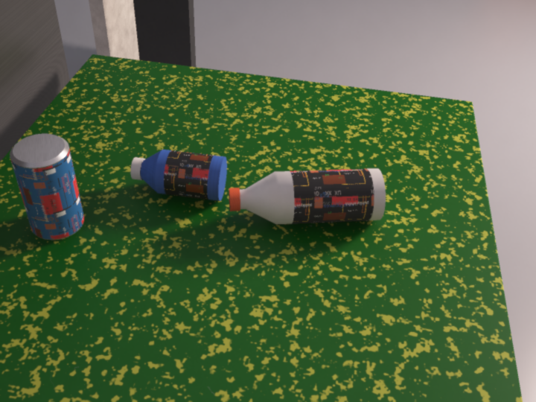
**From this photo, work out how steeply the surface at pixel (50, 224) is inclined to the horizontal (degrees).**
90

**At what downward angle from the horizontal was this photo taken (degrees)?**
41

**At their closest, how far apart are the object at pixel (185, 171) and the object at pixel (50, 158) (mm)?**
77

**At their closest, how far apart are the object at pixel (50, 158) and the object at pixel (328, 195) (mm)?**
189

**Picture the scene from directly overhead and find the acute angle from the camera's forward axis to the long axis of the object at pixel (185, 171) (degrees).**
84

